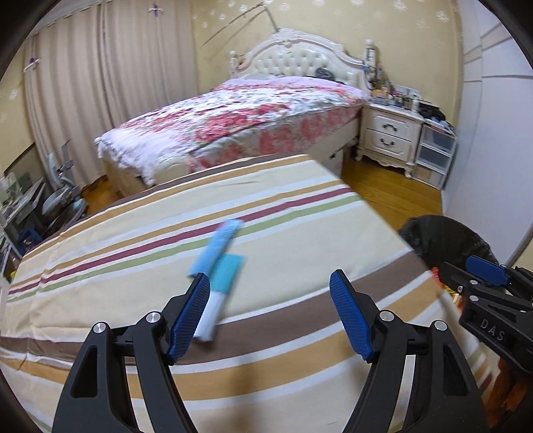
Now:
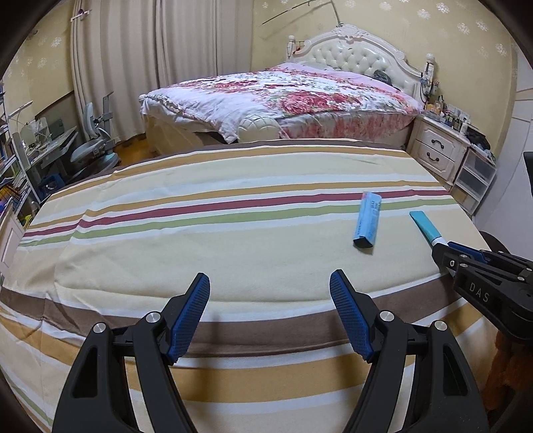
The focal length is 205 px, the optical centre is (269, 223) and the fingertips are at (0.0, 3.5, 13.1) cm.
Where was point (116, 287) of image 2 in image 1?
[60, 324]
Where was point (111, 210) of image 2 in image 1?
[57, 268]
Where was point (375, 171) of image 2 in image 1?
[256, 189]
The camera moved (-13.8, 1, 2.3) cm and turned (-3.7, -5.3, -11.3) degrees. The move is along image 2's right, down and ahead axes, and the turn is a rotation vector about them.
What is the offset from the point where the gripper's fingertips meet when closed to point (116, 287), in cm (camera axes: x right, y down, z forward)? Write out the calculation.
Same point in image 1: (60, 324)
Lens distortion: too large to triangulate
Depth: about 13.3 cm
Right of the camera: about -13.2 cm
Down from the camera: about 5.5 cm
Offset = (right, down, depth) - fingertips = (-13.2, 5.5, 13.3) - (0.0, 3.5, 13.1) = (-13.2, 2.0, 0.2) cm
Would the fingertips close on that exact spot? no
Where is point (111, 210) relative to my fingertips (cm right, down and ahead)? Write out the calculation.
Same point in image 1: (57, 268)
Lens distortion: too large to triangulate
Depth: about 20.2 cm
Right of the camera: about -20.1 cm
Down from the camera: about -1.7 cm
Offset = (right, down, depth) - fingertips = (-20.1, -1.7, 20.2) - (0.0, 3.5, 13.1) = (-20.1, -5.2, 7.1) cm
Would the fingertips close on that exact spot? no
